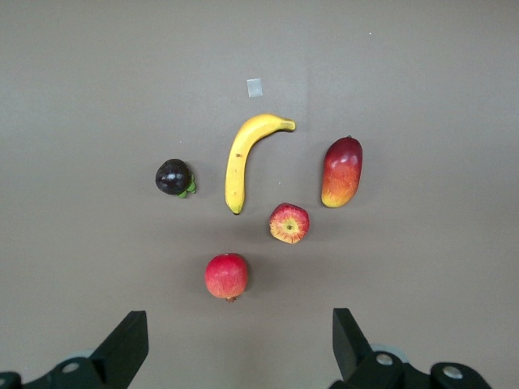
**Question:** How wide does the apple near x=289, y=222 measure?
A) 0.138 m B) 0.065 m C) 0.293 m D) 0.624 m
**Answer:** B) 0.065 m

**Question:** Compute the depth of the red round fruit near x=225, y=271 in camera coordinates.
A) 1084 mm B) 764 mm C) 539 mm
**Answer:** C) 539 mm

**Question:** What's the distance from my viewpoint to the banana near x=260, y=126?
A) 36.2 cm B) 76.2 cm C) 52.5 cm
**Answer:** C) 52.5 cm

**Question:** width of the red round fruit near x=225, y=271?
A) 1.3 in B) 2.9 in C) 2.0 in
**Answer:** B) 2.9 in

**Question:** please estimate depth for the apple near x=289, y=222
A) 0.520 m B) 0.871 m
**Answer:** A) 0.520 m

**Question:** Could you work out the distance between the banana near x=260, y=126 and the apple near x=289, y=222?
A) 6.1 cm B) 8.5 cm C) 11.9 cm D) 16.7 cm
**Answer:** D) 16.7 cm

